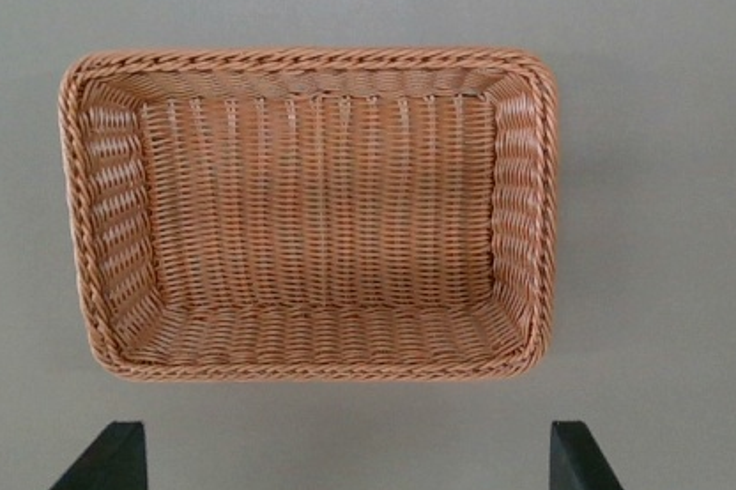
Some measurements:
What is the true length of the brown basket, not its size in pixels (centimetres)? Roughly is fine. ~34 cm
For a 10 cm opening, is the brown basket narrow enough? nope
Depth estimate for the brown basket, please. Measure in centimetres. Roughly is fine. ~54 cm
